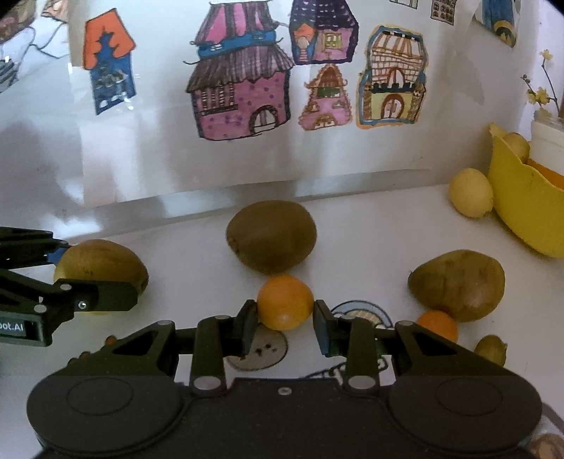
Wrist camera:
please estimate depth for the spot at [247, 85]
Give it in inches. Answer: Roughly 6.7 inches.
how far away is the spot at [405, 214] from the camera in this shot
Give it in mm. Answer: Approximately 258 millimetres.
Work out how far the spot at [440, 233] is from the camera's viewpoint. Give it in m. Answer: Maybe 0.238 metres.
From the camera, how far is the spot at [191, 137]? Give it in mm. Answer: About 185 millimetres.
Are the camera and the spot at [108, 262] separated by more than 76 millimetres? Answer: yep
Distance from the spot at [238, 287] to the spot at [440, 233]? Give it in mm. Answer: About 205 millimetres, straight-line.
